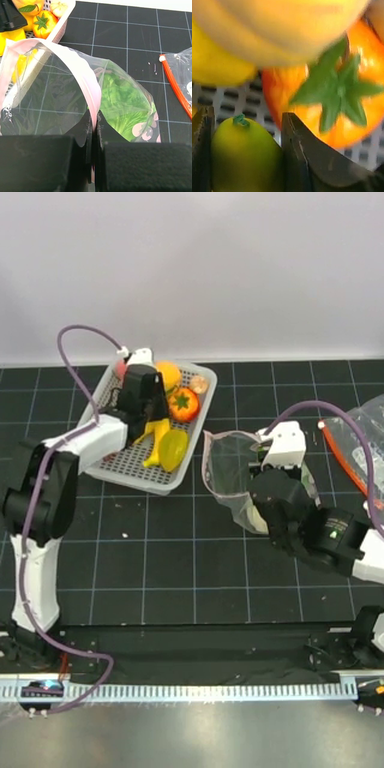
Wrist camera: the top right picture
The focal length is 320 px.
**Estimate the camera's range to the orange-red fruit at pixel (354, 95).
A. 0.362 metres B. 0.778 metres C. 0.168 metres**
C

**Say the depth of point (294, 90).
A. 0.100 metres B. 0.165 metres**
B

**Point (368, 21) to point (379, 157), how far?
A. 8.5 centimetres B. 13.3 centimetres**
A

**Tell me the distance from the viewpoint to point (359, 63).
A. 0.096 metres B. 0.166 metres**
B

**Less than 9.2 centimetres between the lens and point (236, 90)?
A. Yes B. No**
B

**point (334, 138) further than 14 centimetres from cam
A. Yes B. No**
A

